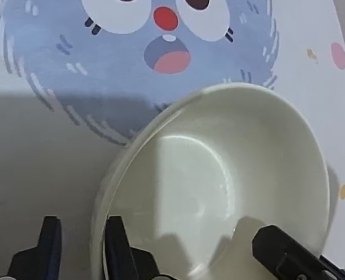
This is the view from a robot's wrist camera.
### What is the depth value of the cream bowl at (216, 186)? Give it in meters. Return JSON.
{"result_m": 0.166}

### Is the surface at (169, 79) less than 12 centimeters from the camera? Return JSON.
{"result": false}

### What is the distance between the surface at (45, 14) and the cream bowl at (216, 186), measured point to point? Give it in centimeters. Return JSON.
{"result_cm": 12.5}

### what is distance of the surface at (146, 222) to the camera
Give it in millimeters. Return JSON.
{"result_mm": 148}

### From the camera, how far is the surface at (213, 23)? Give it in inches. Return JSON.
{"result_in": 7.0}

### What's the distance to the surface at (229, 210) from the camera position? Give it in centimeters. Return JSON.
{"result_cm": 16.9}

